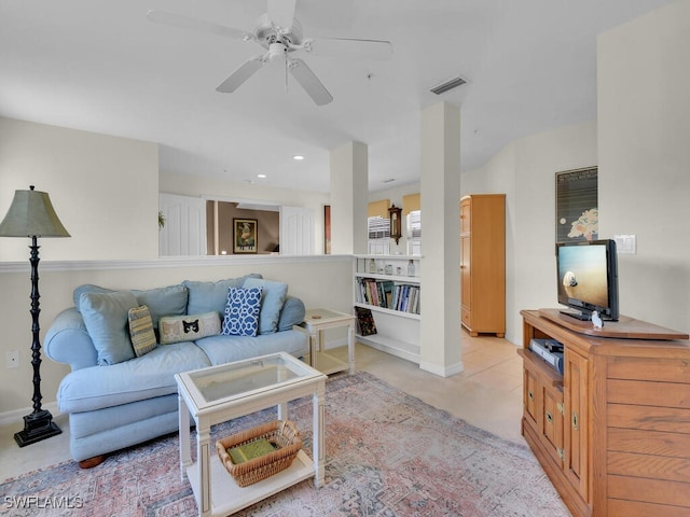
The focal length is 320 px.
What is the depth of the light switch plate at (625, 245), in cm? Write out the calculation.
Opposite edges: (613, 239), (636, 239)
True size ≈ 14.0 cm
Size in pixels = 636 − 613 = 23 px
Distance from the camera = focal length × true size / size in pixels = 320 × 14.0 / 23 = 194.8 cm
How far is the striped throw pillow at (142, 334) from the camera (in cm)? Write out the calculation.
Opposite edges: (135, 307), (146, 354)
True size ≈ 32.9 cm
Size in pixels = √((146 − 135)² + (354 − 307)²) = 48 px
Distance from the camera = focal length × true size / size in pixels = 320 × 32.9 / 48 = 219.3 cm
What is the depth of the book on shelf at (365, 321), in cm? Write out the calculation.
Opposite edges: (363, 307), (367, 336)
True size ≈ 35.6 cm
Size in pixels = √((367 − 363)² + (336 − 307)²) = 29 px
Distance from the camera = focal length × true size / size in pixels = 320 × 35.6 / 29 = 392.8 cm
